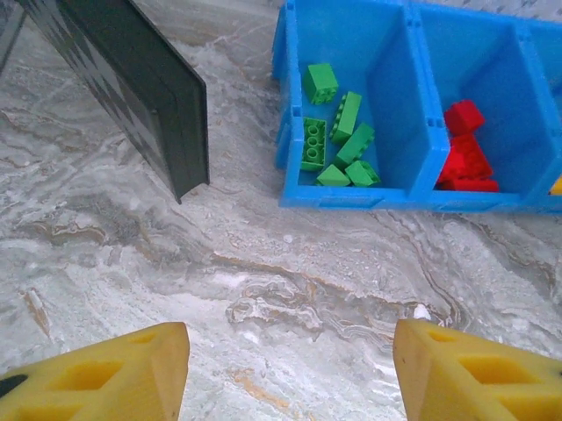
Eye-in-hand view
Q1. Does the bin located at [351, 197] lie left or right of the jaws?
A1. Right

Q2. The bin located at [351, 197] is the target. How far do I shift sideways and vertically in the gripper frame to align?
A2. Right: 6.8 cm, down: 7.7 cm

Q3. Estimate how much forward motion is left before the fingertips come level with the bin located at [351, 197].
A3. 27.6 cm

